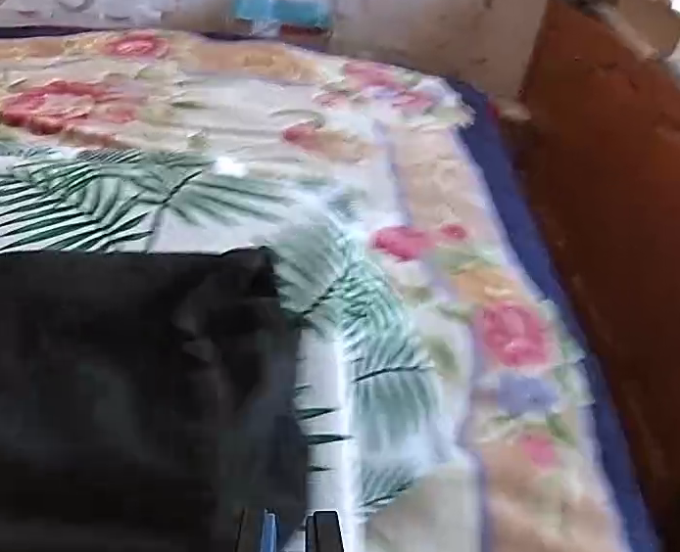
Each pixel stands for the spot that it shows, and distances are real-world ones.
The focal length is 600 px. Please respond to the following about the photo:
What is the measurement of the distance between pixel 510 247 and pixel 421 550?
488 millimetres

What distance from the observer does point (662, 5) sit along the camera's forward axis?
50.29 inches

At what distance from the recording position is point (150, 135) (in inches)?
33.03

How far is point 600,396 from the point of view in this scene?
620 mm

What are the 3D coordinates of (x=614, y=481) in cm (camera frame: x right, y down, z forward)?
(27.3, 19.0, 53.0)

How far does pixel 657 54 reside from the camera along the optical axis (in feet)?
4.243

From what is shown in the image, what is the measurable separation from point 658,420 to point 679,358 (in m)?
0.138

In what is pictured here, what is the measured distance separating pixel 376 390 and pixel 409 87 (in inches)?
38.43

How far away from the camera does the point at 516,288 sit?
2.407ft

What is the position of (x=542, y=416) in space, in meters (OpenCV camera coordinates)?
(0.203, 0.134, 0.571)

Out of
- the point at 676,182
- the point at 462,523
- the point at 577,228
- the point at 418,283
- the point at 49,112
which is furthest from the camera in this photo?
the point at 577,228

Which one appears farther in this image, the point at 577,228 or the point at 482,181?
the point at 577,228

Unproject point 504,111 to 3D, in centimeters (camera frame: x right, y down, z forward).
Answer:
(53.8, -55.5, 191.5)

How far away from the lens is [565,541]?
46.0cm

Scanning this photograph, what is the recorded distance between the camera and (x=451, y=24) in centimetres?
185.2

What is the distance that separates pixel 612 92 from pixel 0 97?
4.681 ft

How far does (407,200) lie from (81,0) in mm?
1518

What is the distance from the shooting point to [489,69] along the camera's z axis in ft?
6.400

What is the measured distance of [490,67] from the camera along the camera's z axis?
6.390 feet

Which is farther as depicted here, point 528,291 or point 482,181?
point 482,181

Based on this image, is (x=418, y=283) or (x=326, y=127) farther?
(x=326, y=127)

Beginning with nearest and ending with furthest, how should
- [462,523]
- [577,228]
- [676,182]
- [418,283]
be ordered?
[462,523], [418,283], [676,182], [577,228]

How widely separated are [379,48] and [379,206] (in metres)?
1.279
